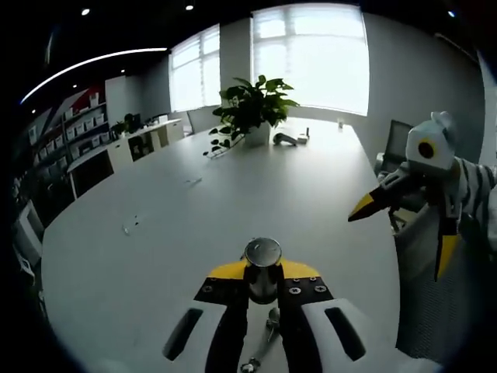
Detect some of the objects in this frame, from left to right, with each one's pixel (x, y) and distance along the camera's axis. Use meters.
1. white cabinet: [175, 130]; 2.683 m
2. green potted plant: [250, 111]; 0.695 m
3. small metal part: [293, 291]; 0.070 m

